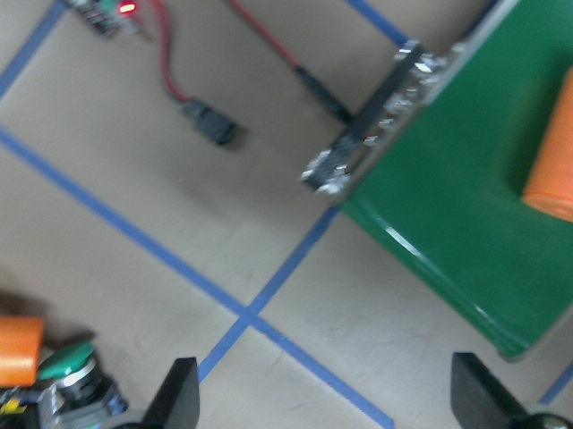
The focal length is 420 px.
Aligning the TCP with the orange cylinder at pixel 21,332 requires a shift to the left.
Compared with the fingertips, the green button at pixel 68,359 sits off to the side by 17 centimeters to the left.
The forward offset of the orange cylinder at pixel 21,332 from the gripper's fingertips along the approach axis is 11 centimeters.
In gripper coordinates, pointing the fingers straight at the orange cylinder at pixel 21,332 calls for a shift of 19 centimeters to the left and 3 centimeters down.
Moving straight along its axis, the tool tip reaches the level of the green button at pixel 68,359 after 12 centimeters.
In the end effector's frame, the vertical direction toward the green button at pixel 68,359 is down.
